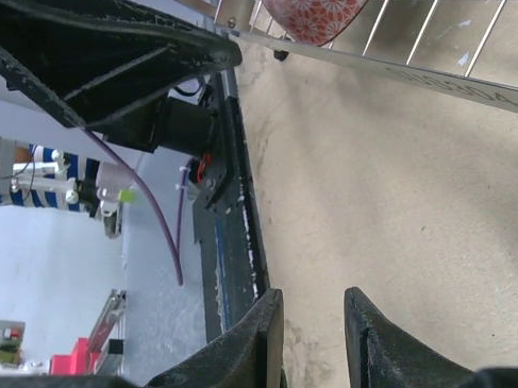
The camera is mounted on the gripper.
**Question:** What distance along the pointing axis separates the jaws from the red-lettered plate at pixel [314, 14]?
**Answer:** About 18.4 cm, forward only.

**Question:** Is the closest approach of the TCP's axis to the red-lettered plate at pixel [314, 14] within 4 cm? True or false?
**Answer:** true

